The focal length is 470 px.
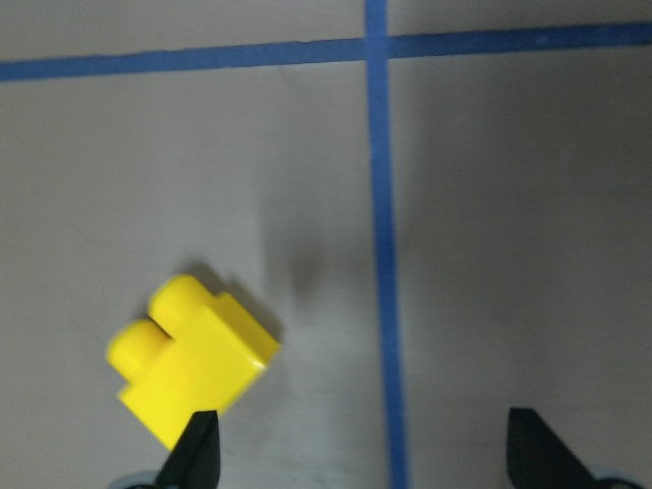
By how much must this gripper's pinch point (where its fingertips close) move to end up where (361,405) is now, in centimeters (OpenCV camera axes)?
(0.3, 2.0, 6.8)

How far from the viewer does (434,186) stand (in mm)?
214

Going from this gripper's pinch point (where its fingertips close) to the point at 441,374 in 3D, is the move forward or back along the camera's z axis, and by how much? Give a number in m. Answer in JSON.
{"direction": "forward", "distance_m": 0.062}

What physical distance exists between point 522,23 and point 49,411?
0.977ft

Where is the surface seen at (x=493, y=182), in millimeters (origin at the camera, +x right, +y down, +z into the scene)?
(73, -27, 211)

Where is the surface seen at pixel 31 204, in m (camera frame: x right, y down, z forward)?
(-0.151, -0.020, 0.236)

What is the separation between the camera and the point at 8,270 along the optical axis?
0.794 ft

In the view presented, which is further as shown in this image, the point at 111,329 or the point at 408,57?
the point at 111,329

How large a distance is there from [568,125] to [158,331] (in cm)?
21.0

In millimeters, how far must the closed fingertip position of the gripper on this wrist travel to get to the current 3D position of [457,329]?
78

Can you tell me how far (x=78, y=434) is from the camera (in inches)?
9.69

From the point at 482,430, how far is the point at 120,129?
22.5 centimetres

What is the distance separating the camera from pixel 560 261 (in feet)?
0.695

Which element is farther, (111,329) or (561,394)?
(111,329)

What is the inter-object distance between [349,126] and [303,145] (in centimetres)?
2.3

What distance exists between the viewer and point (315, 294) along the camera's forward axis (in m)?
0.225

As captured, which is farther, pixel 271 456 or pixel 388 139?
pixel 271 456

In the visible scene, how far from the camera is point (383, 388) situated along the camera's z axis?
8.92 inches

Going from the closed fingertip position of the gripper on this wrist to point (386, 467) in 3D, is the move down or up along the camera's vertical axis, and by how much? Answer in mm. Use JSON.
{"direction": "down", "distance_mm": 51}

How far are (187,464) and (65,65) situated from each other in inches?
7.99

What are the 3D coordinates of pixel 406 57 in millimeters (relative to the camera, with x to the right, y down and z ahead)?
(34, -83, 209)

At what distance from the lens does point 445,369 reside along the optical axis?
22.2 centimetres

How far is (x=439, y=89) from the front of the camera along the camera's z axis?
0.685ft

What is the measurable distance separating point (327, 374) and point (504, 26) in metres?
0.177

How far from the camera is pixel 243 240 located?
8.91 inches
